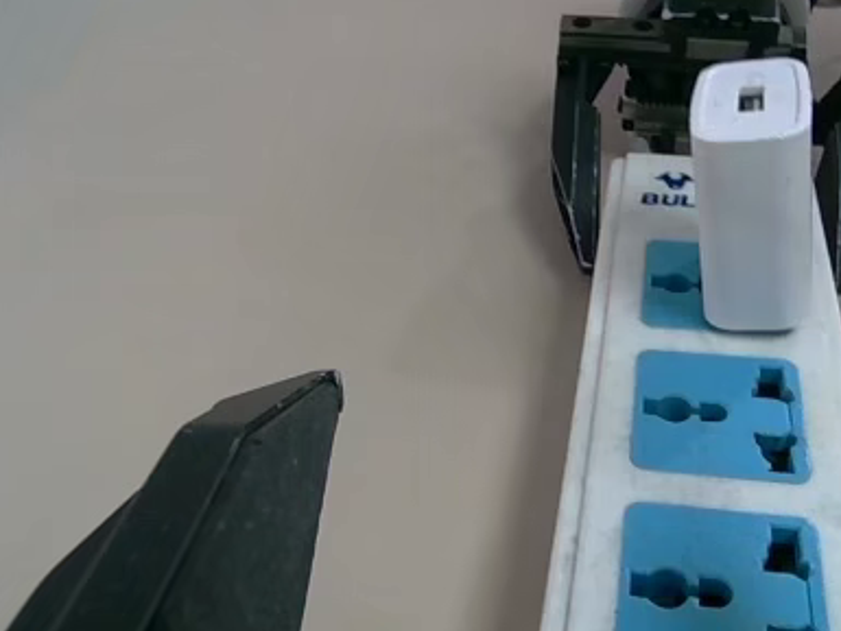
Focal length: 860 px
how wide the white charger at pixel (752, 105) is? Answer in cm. approx. 2.2 cm
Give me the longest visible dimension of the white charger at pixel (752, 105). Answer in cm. approx. 5.7 cm
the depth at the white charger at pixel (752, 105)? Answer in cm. approx. 17.0 cm
